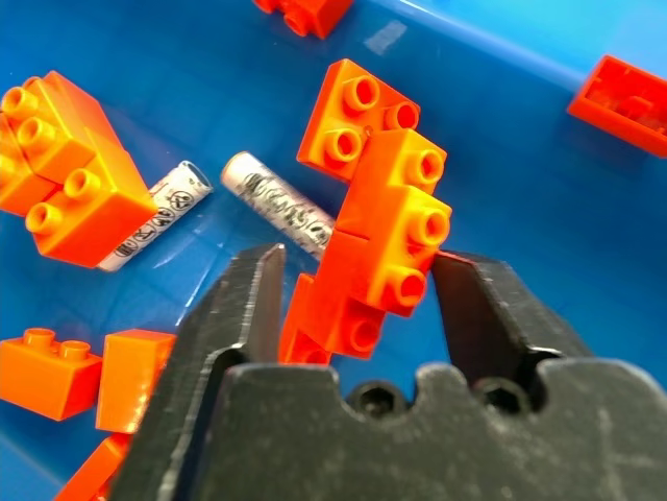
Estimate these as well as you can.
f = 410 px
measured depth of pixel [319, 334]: 10 centimetres
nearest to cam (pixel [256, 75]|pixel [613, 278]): pixel [613, 278]
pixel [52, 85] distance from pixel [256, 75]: 7 centimetres
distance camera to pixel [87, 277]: 16 centimetres
